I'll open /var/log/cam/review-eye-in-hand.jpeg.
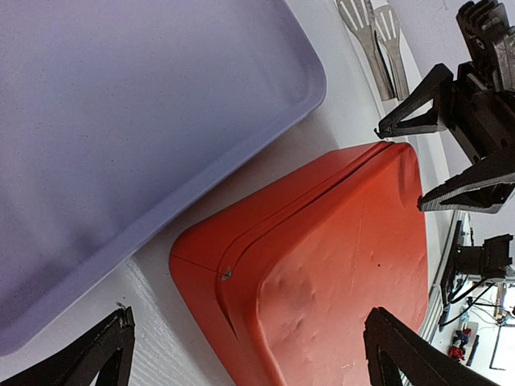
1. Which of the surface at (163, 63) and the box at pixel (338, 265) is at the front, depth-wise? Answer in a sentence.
The closer one is the box at pixel (338, 265).
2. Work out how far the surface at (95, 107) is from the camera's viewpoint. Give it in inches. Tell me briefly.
4.7 inches.
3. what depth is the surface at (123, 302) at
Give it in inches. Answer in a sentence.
I'd estimate 4.8 inches.
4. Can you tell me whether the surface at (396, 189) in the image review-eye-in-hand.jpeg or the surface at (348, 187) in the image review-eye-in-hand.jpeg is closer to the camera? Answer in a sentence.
That would be the surface at (348, 187) in the image review-eye-in-hand.jpeg.
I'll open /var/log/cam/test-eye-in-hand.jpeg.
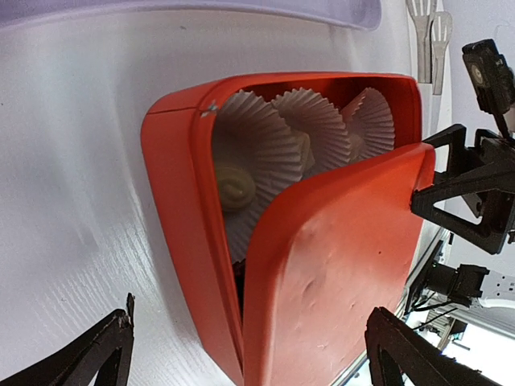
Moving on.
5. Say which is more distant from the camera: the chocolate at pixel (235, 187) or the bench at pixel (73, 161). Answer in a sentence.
The chocolate, it's more distant.
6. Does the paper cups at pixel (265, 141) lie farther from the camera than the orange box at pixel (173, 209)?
Yes
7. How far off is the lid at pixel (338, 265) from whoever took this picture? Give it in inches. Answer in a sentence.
The camera is 4.3 inches from the lid at pixel (338, 265).
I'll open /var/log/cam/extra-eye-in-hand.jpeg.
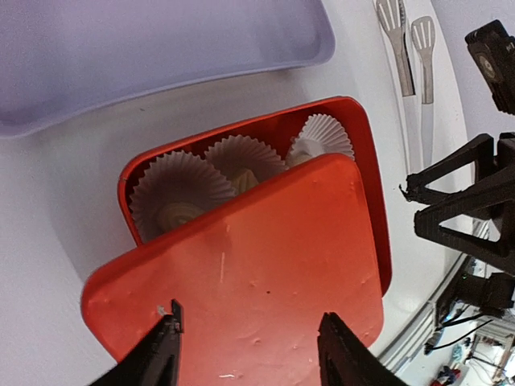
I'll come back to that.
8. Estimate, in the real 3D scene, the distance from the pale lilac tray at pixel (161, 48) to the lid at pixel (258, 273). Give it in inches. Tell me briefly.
roughly 6.6 inches
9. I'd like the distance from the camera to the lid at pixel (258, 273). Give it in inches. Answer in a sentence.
That's 5.7 inches.
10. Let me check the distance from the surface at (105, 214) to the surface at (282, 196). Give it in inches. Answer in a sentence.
It comes to 4.7 inches.
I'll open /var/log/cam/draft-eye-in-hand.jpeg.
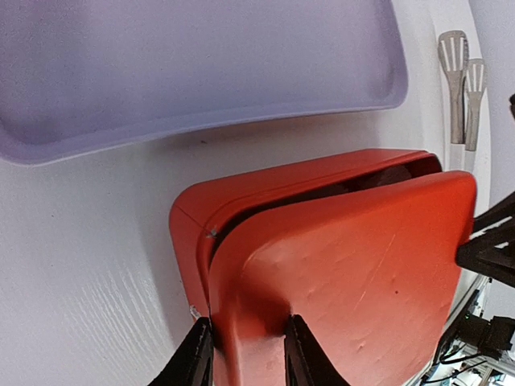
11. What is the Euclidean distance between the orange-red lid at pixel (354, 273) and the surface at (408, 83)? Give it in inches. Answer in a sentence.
My estimate is 8.8 inches.
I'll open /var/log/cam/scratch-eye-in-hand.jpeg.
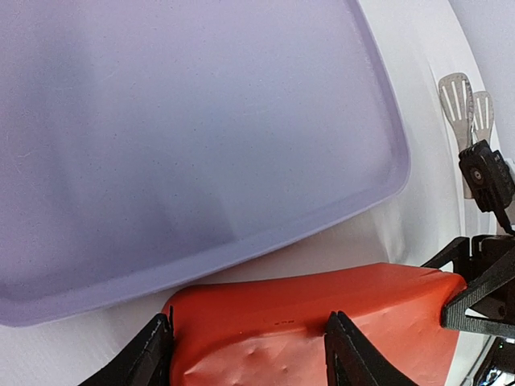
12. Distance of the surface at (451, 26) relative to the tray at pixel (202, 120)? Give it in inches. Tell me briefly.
Somewhere around 15.3 inches.
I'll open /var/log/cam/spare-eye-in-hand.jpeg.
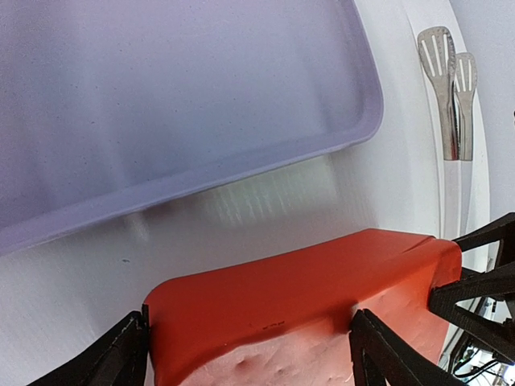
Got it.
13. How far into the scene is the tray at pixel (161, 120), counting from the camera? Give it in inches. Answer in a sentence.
That's 4.6 inches.
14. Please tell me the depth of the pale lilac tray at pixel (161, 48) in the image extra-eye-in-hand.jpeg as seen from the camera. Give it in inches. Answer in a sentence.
The pale lilac tray at pixel (161, 48) in the image extra-eye-in-hand.jpeg sits about 7.0 inches away.
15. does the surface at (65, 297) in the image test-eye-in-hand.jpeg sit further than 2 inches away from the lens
Yes
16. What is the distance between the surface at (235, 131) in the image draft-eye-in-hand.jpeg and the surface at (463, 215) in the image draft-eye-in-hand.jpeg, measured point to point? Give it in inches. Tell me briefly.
Straight line: 6.0 inches.
